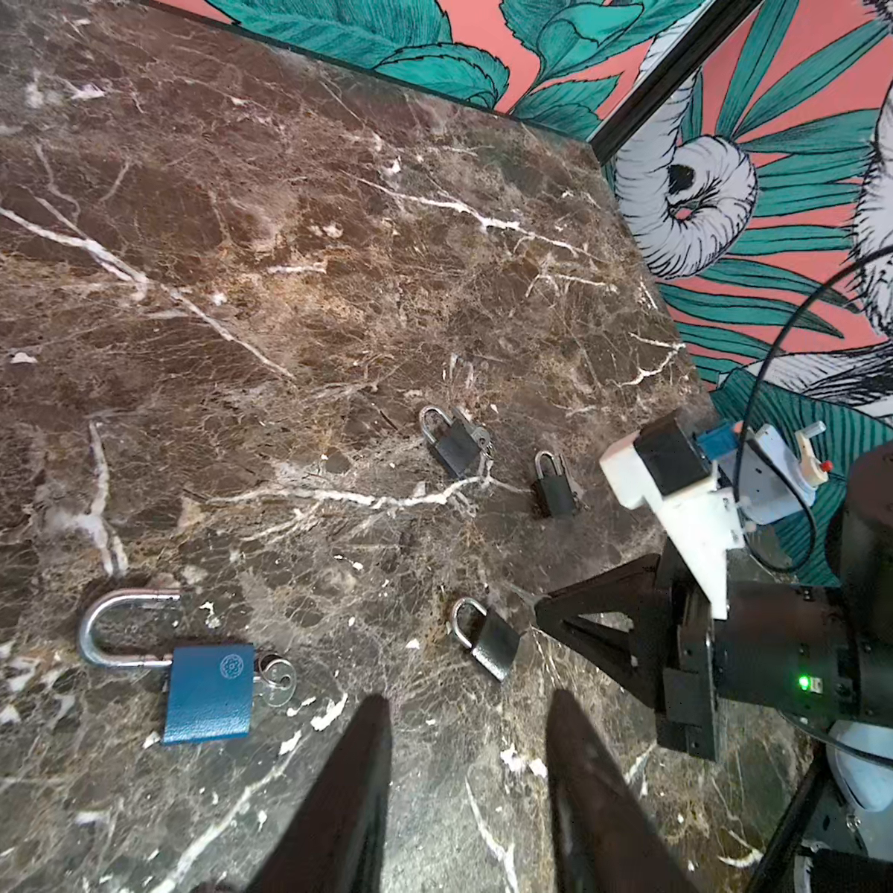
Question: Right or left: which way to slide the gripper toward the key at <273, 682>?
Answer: Should be left.

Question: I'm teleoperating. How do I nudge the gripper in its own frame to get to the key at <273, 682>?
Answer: Using the gripper's own axes, the move from the fingertips to the key at <273, 682> is 9.1 centimetres left, 12.8 centimetres down and 10.9 centimetres forward.

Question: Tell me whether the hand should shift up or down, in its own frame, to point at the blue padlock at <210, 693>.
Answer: In the tool frame, the vertical direction toward the blue padlock at <210, 693> is down.

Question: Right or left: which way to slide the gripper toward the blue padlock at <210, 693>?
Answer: Should be left.

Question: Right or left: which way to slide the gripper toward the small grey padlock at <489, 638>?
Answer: Should be right.

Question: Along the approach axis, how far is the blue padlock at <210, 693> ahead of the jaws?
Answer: Roughly 9.0 centimetres ahead of the tips.

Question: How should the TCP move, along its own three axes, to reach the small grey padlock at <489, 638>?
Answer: It's 2.0 centimetres right, 16.2 centimetres down and 16.5 centimetres forward.

